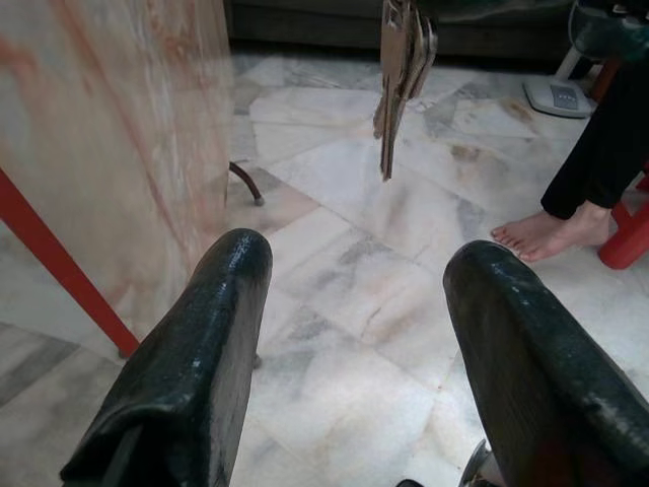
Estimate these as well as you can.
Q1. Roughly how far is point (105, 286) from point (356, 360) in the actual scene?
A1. It's about 68.0 cm.

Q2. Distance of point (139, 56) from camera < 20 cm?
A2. no

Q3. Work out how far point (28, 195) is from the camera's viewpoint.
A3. Approximately 20.0 cm.

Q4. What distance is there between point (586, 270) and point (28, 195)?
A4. They're about 124.4 cm apart.

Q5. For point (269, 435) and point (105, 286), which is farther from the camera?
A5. Probably point (269, 435).

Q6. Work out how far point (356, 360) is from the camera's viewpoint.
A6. Depth: 87.9 cm.

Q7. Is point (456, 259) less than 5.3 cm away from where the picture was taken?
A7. no

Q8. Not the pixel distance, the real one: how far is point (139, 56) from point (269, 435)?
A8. Estimated: 67.6 cm.

